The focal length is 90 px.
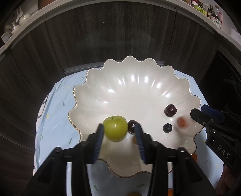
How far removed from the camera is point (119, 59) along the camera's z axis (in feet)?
1.426

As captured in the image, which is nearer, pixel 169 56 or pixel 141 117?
pixel 141 117

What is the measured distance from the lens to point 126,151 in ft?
0.528

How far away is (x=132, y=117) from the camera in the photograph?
20.8 cm

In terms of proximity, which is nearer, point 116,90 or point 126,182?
point 126,182

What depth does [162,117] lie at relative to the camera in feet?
0.674

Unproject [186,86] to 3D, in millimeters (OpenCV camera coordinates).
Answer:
(174, -42, 193)

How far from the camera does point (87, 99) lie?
197 mm

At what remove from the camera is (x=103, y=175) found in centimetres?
13.9

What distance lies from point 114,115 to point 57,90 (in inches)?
8.61

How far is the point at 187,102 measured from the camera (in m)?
0.184

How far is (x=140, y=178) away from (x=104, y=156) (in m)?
0.094

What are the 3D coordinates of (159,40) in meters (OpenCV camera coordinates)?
(0.194, -0.300, 0.346)

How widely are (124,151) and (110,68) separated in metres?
0.202

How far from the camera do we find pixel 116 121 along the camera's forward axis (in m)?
0.155

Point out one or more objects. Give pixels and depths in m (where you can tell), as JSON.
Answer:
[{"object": "green fruit", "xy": [115, 128], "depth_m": 0.150}, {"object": "blueberry", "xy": [167, 127], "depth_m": 0.176}, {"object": "blurred small red tomato", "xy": [180, 122], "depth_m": 0.180}, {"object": "dark grape", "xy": [132, 125]}]

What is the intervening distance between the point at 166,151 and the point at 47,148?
9.71 inches
